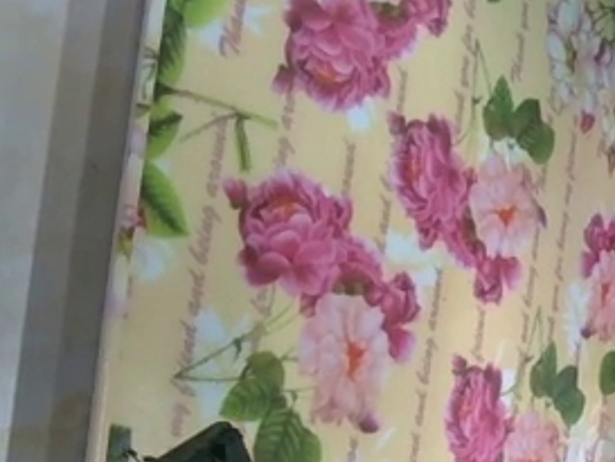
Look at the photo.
How much is the distance from the surface at x=613, y=163 to the surface at x=21, y=343?
Answer:
21.5 centimetres
Which one is closer up, the surface at x=93, y=339 or the surface at x=613, y=163?
Answer:
The surface at x=93, y=339 is nearer the lens.
How far from the camera would you say the surface at x=478, y=316 is?
Answer:
Depth: 28.0 centimetres.
Where along the depth axis is the surface at x=224, y=57, counting from the camera?
Answer:
It's about 22.5 centimetres away.
